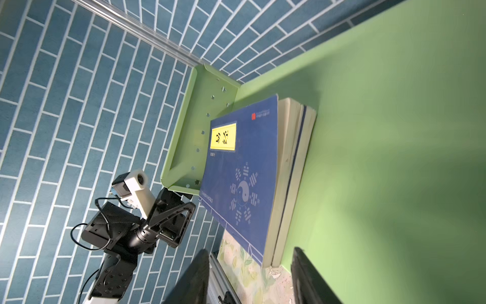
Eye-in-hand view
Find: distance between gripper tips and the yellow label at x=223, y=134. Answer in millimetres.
168 mm.
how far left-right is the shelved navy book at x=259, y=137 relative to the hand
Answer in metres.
Right 0.013 m.
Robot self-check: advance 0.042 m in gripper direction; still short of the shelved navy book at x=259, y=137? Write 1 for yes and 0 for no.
1
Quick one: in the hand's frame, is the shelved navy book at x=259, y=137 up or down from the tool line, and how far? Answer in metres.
Up 0.032 m.
